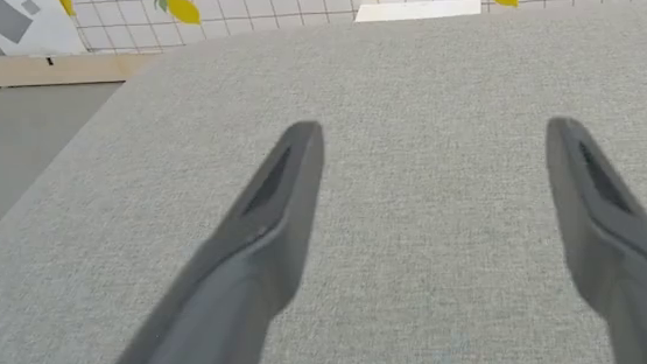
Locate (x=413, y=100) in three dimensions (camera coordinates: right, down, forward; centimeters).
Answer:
(5.8, -5.3, 37.0)

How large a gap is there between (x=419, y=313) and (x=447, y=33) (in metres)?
0.264

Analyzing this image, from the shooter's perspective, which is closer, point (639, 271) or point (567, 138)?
point (639, 271)

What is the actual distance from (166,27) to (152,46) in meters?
0.052

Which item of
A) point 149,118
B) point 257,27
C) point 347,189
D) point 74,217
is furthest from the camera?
point 257,27

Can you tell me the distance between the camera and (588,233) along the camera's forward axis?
0.274 feet

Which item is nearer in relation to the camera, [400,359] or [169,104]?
[400,359]

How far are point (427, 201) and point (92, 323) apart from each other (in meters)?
0.176

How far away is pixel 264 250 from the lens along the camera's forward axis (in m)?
0.082

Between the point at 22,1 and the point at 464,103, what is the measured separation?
106.9 centimetres

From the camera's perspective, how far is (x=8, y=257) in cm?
37.1

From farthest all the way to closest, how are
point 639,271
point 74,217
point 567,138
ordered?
1. point 74,217
2. point 567,138
3. point 639,271

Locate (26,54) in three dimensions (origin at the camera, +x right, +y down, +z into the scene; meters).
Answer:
(-0.604, -0.265, 1.233)

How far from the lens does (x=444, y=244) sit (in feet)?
0.919

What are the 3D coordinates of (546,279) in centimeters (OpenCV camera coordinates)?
(9.9, 4.4, 25.2)

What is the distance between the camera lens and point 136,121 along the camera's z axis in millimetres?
446

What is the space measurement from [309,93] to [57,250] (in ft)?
0.589

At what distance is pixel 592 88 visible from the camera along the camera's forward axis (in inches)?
13.28

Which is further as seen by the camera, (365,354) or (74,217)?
(74,217)

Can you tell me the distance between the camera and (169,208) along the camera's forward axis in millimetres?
356

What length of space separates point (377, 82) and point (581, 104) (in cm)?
14.1

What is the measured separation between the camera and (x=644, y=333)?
0.068 metres

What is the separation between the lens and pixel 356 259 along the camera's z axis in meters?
0.289
